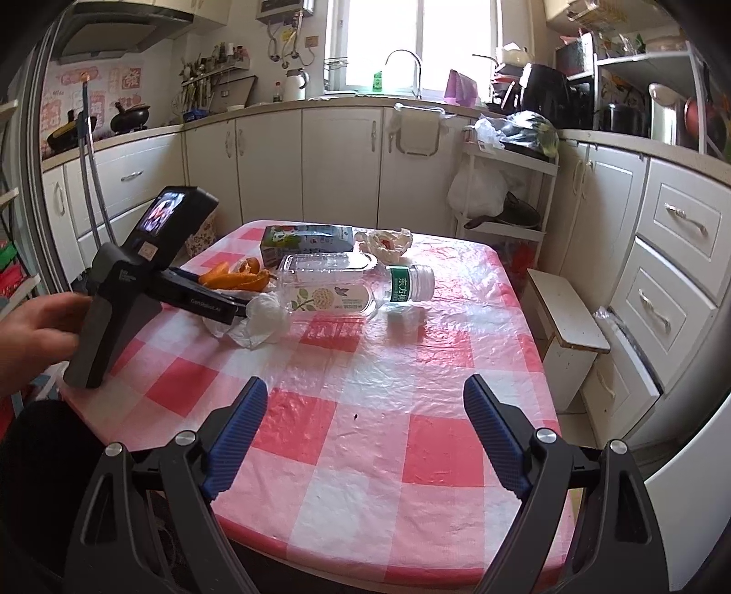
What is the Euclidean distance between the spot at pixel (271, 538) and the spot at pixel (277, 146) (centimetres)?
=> 139.5
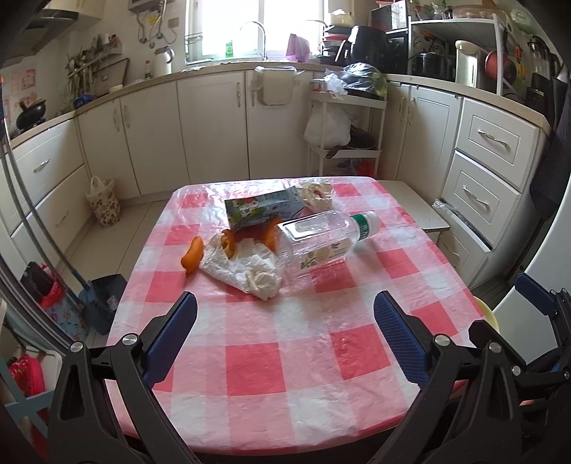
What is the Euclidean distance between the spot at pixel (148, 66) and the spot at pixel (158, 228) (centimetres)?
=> 156.8
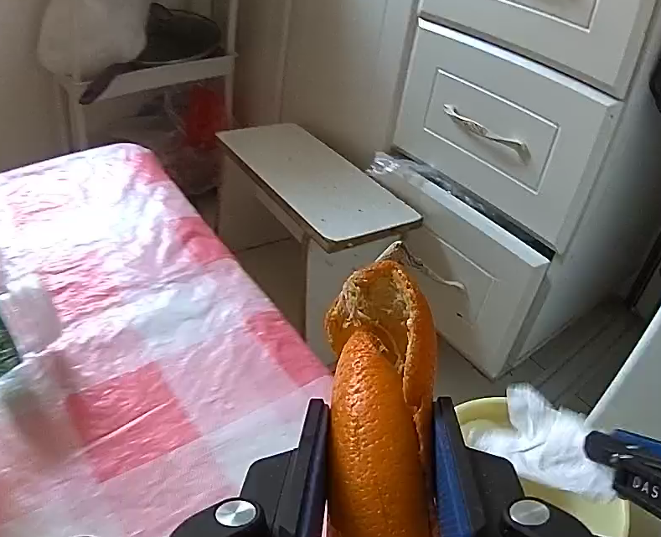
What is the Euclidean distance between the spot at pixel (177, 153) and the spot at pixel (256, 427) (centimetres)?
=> 96.4
